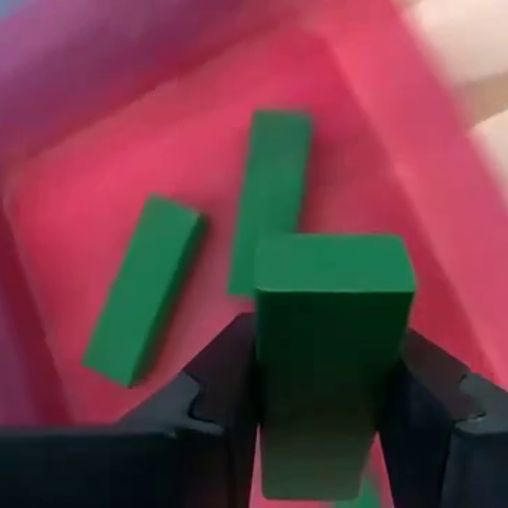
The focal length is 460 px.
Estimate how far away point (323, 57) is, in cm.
19.1
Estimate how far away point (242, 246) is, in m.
0.17
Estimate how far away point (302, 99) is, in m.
0.19
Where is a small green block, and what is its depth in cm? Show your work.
Pixel: (282, 129)
Edge pixels: (240, 199), (299, 209)
Apparent size = √((299 - 240)² + (209 - 199)²) = 60 px
True size ≈ 2.2 cm
Depth = focal length · true size / apparent size = 460 · 2.2 / 60 = 16.9 cm
